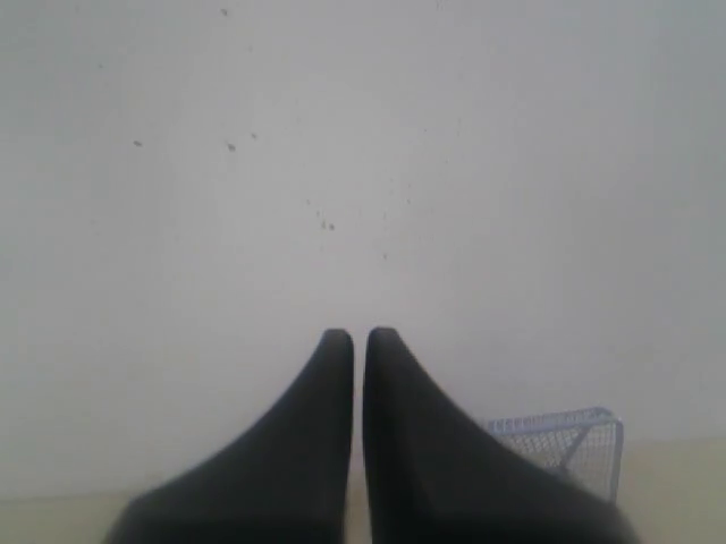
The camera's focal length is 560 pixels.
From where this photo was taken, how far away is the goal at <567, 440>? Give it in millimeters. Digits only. 701
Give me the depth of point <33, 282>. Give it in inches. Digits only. 23.5
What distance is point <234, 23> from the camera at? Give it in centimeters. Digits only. 56.9
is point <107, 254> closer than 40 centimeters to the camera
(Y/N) N
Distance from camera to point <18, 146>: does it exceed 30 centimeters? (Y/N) Y
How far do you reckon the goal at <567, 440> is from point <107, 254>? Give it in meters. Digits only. 0.586
